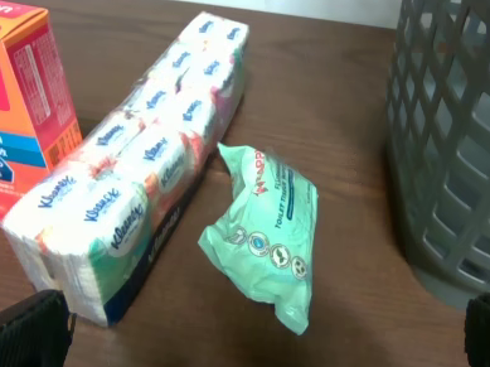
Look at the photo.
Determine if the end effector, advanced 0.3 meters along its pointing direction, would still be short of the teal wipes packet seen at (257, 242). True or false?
false
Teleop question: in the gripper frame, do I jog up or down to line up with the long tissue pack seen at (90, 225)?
down
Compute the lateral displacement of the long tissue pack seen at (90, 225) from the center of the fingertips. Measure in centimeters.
left: 8.7 centimeters
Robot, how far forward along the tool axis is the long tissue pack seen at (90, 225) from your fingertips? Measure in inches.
3.8 inches
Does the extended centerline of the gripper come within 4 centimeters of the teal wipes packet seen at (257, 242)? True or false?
false
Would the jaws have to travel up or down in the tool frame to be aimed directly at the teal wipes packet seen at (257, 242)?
down
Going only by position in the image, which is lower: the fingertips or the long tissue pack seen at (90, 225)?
the fingertips
